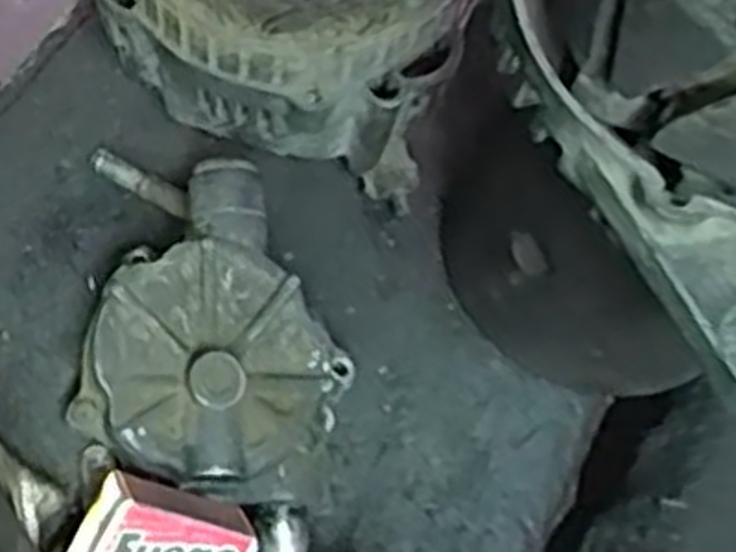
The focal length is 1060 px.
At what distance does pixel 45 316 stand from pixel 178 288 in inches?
2.84

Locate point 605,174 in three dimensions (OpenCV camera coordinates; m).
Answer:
(0.055, -0.026, 0.280)

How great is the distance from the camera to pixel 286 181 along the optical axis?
1.471ft

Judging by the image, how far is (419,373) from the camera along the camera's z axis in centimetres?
43.1

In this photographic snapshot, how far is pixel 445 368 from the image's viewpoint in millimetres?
433

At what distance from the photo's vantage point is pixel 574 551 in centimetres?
44.2

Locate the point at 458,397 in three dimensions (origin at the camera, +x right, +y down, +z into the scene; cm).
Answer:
(3.0, 4.4, 42.8)

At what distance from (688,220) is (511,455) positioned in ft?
0.57

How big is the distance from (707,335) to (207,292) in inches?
6.21

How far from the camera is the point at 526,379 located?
17.09 inches

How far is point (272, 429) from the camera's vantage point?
13.87 inches

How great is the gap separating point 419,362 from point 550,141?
0.16 meters

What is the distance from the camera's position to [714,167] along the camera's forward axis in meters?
0.29

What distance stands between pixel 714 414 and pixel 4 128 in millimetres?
296

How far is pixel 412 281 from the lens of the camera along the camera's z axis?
443mm

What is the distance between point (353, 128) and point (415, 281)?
0.07m

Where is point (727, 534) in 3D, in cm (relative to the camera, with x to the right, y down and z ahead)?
(11.6, 8.5, 42.0)

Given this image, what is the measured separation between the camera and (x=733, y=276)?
273 millimetres

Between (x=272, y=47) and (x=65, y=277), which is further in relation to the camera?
(x=65, y=277)
